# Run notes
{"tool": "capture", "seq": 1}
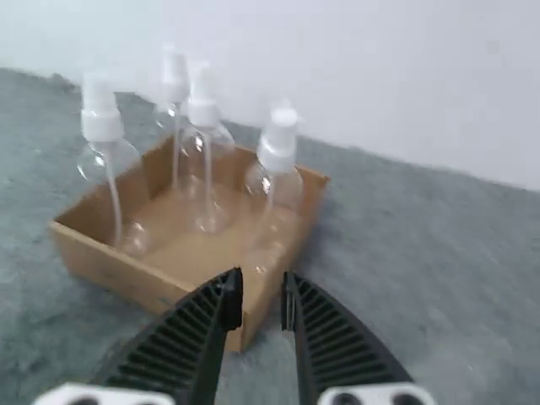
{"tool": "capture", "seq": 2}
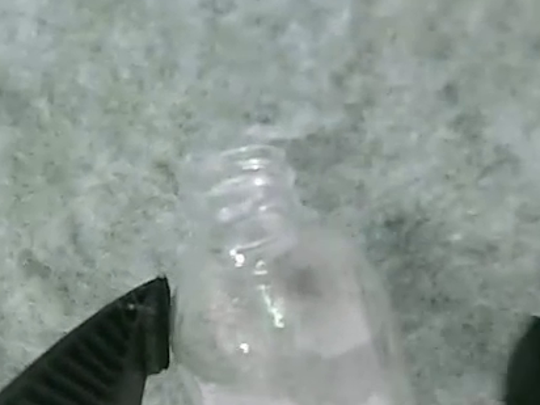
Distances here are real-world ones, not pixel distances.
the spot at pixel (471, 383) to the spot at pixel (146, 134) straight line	3.8 in
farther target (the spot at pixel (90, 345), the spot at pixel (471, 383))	The spot at pixel (471, 383)
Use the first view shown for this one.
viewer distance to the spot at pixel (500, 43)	14.4 in
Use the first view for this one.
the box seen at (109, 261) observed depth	10.4 in
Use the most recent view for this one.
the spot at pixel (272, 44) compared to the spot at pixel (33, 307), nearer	The spot at pixel (272, 44)
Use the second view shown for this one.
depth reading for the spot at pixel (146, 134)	4.8 in
